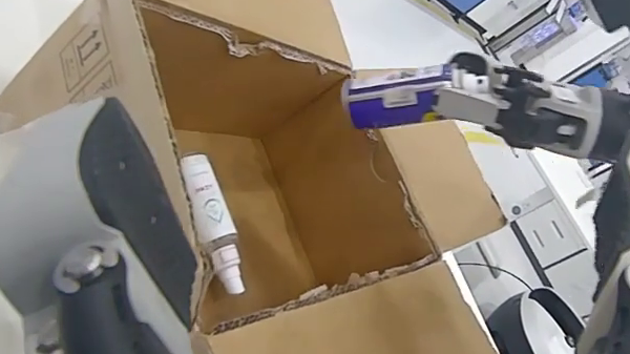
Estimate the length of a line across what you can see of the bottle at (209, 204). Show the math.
Real size ~ 13.6 cm
Edges: (197, 154), (232, 294)
Size in pixels = sqrt((232 - 197)**2 + (294 - 154)**2) = 144 px
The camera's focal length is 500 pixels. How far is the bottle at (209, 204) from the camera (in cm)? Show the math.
Depth = focal length * real size / size in pixels = 500 * 13.6 / 144 = 47.2 cm
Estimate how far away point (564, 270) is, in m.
2.964
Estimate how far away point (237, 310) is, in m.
0.468
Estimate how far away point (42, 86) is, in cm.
34.0
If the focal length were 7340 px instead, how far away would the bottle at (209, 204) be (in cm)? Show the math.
Depth = focal length * real size / size in pixels = 7340 * 13.6 / 144 = 693.2 cm
